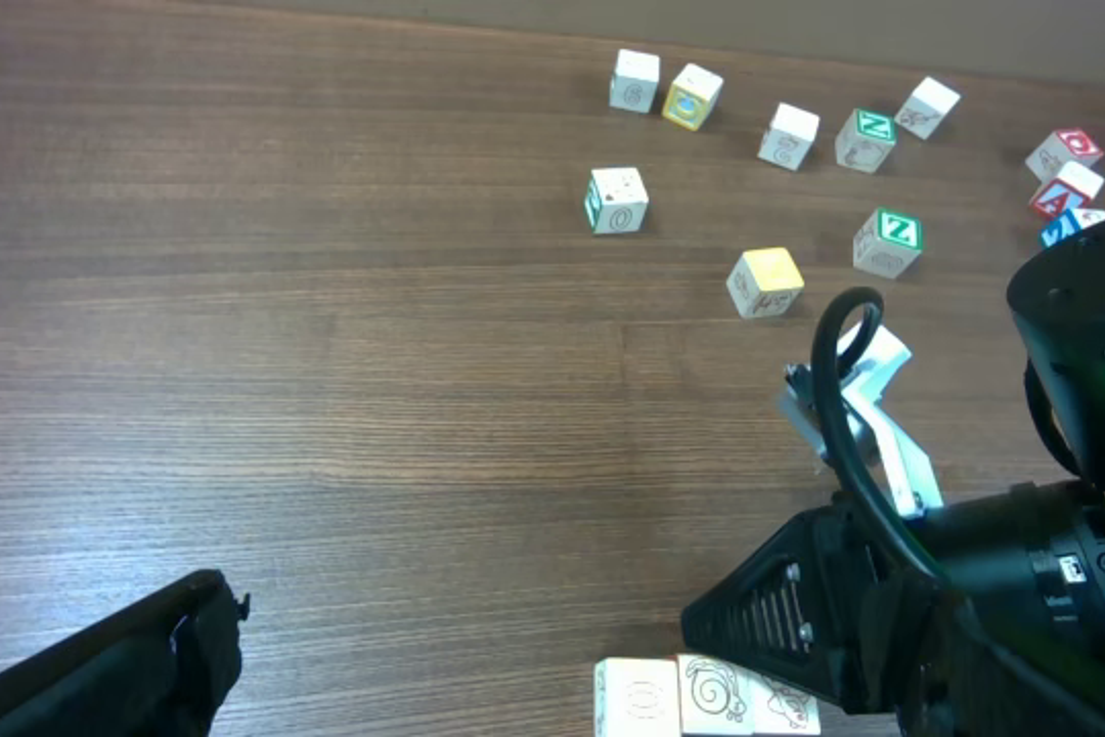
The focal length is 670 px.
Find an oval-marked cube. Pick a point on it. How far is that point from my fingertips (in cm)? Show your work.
Where the fingertips would meet: at (554, 606), depth: about 9.5 cm
Oval-marked cube: at (889, 238), depth: about 42.4 cm
Ahead = object depth - fingertip depth = 42.4 - 9.5 = 32.9 cm
Right of the fingertips: about 21.1 cm
Down from the fingertips: about -11.9 cm
Distance = sqrt(ahead^2 + right^2 + down^2) = sqrt(32.9^2 + 21.1^2 + (-11.9)^2) = 40.9 cm
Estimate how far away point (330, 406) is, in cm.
34.4
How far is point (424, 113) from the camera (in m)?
0.46
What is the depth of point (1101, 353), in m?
0.15
